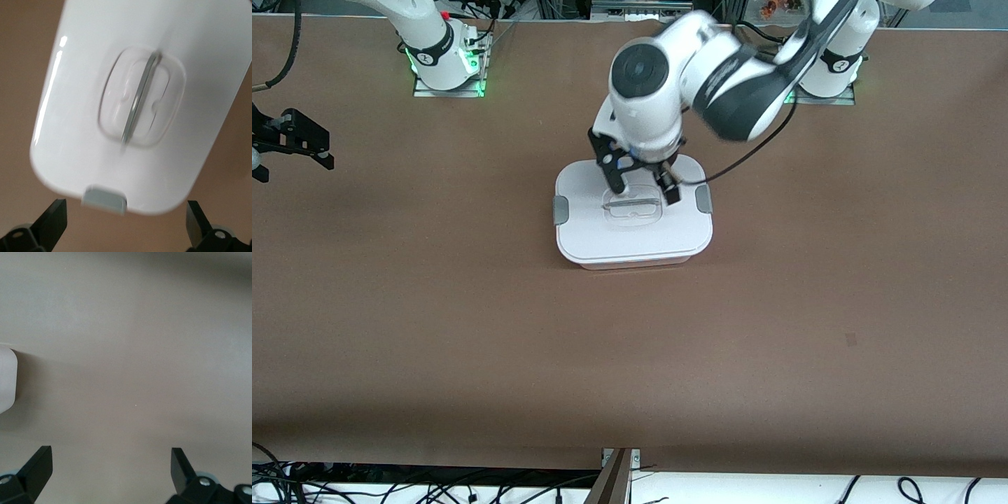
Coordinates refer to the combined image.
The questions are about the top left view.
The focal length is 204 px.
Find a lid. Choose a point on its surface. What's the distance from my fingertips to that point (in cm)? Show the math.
Where the fingertips would meet: pixel (127, 205), depth ≈ 16.4 cm
Lid: pixel (143, 100), depth ≈ 27.8 cm
Ahead = object depth - fingertip depth = 27.8 - 16.4 = 11.4 cm
Right of the fingertips ≈ 1.6 cm
Down from the fingertips ≈ -10.0 cm
Straight-line distance = sqrt(ahead^2 + right^2 + down^2) = sqrt(11.4^2 + 1.6^2 + (-10.0)^2) = 15.2 cm
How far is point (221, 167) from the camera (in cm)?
46.4
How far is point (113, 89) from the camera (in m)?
0.277
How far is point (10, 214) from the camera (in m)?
0.458
